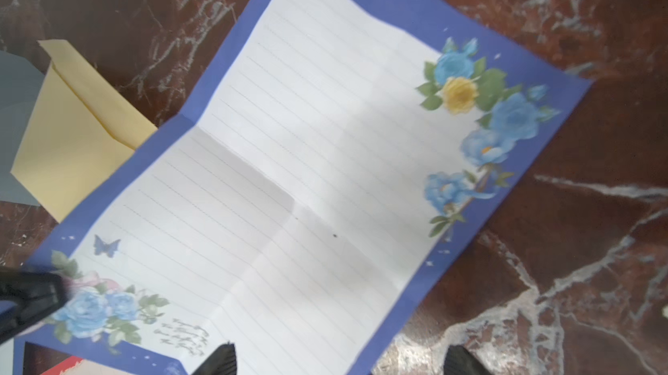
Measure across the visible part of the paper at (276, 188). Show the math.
Real span ≈ 18.6 cm
Edge pixels: (179, 113), (421, 300)
Span in pixels = √((421 − 179)² + (300 − 113)²) = 306 px
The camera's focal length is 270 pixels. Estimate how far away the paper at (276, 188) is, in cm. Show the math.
Distance from the camera = focal length × real span / span in pixels = 270 × 18.6 / 306 = 16.4 cm
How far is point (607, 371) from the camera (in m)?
0.120
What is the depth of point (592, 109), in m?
0.122
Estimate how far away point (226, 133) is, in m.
0.176
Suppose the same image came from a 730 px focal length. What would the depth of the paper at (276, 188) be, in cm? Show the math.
Distance from the camera = focal length × real span / span in pixels = 730 × 18.6 / 306 = 44.4 cm
